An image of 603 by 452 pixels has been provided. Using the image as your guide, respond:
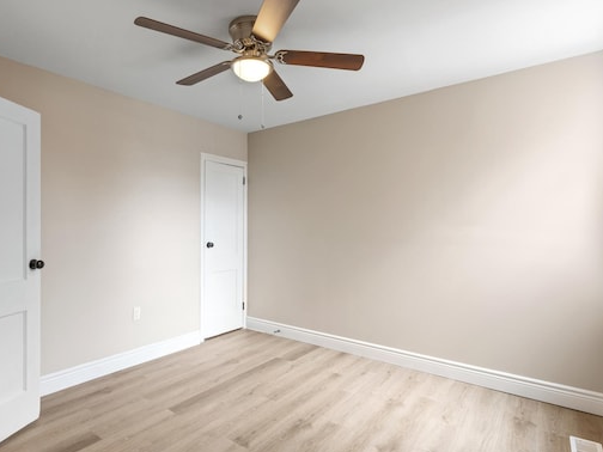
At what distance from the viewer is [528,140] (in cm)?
274

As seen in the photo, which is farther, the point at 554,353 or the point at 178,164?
the point at 178,164

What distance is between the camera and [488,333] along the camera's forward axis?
2.88m

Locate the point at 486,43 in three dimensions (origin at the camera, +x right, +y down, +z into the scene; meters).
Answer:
(1.20, -1.19, 2.40)

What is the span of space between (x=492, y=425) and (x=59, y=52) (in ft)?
12.6

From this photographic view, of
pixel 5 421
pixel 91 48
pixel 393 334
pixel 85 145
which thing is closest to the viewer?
pixel 5 421

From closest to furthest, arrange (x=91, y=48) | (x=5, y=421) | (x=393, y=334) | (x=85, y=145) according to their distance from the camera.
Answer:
1. (x=5, y=421)
2. (x=91, y=48)
3. (x=85, y=145)
4. (x=393, y=334)

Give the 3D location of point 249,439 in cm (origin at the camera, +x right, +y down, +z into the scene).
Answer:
(-32, 129, 203)

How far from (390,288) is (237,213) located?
79.9 inches

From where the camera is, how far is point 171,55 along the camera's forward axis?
2412 millimetres

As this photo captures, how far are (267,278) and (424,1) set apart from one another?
3101 millimetres

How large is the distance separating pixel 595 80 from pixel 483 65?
702 millimetres

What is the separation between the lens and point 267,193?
422 centimetres

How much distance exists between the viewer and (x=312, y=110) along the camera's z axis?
11.8 ft

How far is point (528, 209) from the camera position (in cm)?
274

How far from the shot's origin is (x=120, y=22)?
2014mm

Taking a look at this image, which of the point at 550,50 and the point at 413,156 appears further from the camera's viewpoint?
the point at 413,156

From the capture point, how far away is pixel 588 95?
2.57m

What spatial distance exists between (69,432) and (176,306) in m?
1.57

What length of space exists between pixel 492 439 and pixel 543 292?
3.75 feet

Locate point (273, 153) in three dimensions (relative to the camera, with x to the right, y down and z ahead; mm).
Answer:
(-354, -867, 4178)

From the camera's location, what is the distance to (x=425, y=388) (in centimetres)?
282
